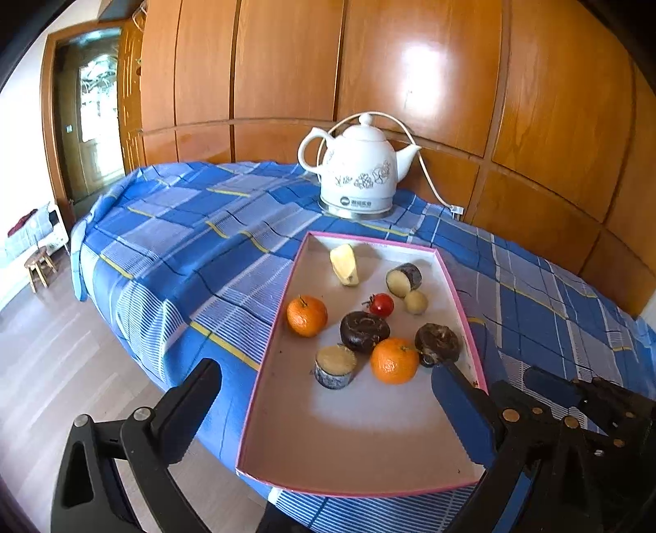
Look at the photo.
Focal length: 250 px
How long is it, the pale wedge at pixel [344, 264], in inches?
2.1 in.

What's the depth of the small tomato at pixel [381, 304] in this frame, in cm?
25.3 cm.

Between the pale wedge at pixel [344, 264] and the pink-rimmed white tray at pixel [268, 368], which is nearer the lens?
The pink-rimmed white tray.

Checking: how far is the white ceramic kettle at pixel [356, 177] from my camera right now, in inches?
15.9 in.

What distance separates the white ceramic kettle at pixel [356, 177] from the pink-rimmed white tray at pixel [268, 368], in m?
0.345 m.

